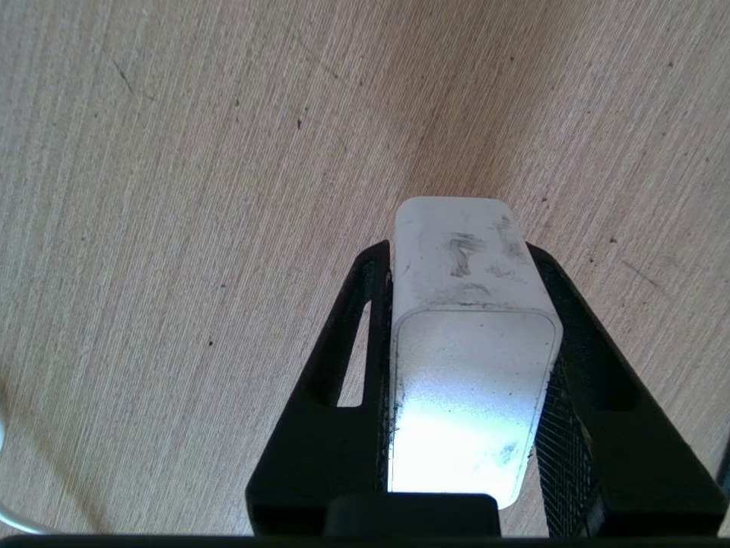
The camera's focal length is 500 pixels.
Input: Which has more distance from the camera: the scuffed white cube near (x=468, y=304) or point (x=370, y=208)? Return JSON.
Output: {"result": "point (x=370, y=208)"}
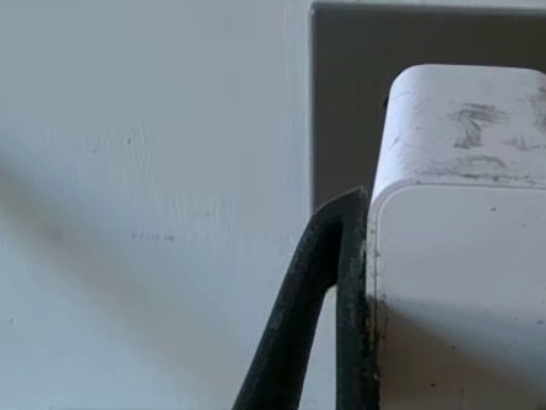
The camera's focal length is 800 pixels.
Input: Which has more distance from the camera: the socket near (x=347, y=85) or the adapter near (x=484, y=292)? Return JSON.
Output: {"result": "socket"}
